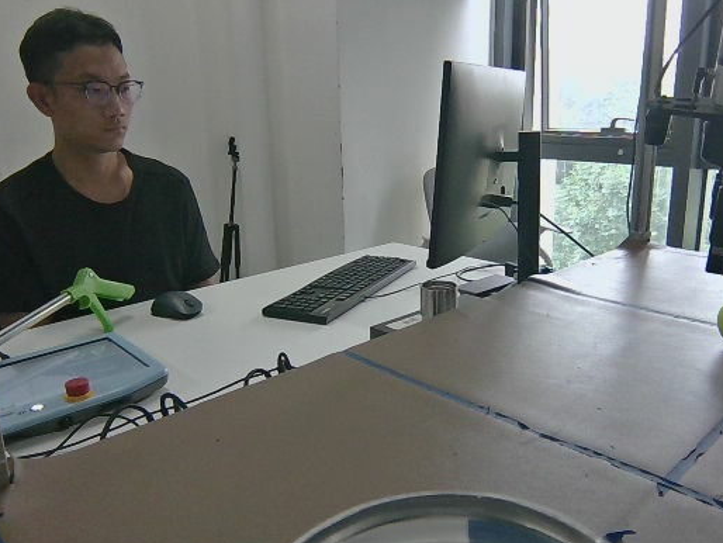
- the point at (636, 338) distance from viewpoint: 32.1 inches
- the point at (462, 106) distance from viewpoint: 39.4 inches
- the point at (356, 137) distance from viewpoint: 93.6 inches
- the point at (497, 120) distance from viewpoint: 46.2 inches
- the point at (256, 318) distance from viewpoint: 48.1 inches
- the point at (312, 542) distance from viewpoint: 18.2 inches
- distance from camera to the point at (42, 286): 50.4 inches
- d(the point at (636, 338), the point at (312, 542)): 20.9 inches
